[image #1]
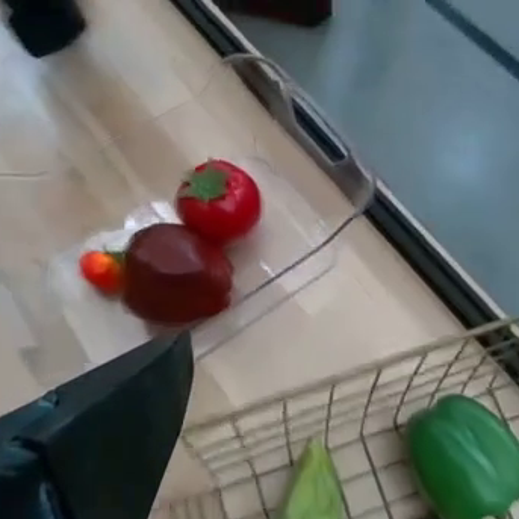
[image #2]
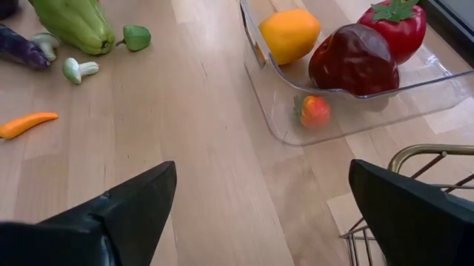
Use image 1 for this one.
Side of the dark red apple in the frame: left.
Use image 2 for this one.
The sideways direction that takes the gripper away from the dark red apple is left.
